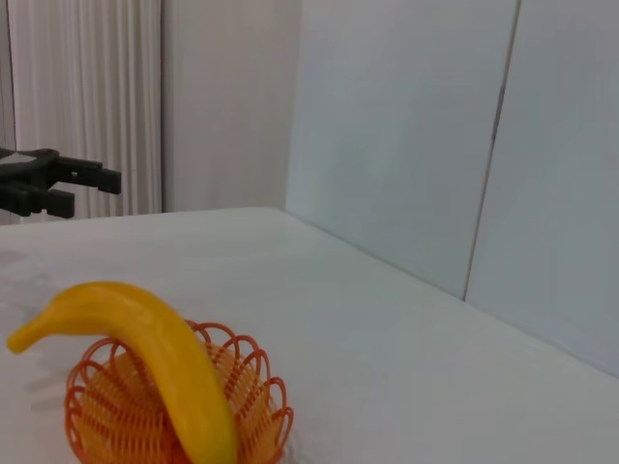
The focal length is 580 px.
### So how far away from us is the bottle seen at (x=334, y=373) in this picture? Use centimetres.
Bottle not found.

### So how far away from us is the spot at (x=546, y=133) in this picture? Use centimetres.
56.0

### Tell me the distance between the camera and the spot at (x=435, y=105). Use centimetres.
67.2

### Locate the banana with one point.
(x=160, y=362)

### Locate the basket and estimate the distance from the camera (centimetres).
(x=106, y=410), 38.3 cm

